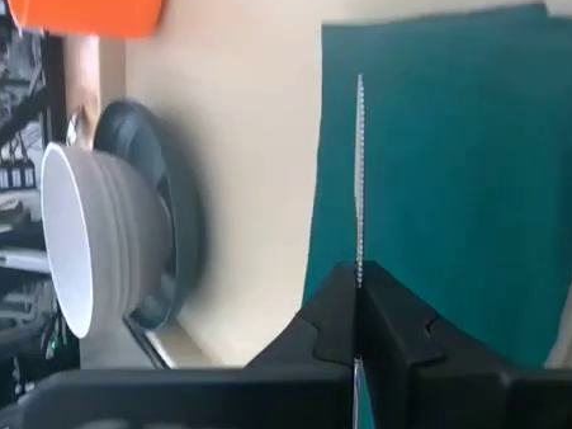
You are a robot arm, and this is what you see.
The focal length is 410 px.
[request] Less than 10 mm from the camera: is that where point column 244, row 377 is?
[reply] No
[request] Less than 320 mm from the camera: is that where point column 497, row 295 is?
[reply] Yes
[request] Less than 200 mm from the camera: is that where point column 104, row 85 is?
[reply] No
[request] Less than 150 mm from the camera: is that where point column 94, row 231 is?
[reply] No
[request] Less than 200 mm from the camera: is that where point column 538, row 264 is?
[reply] Yes
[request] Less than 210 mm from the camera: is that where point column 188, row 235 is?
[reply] No
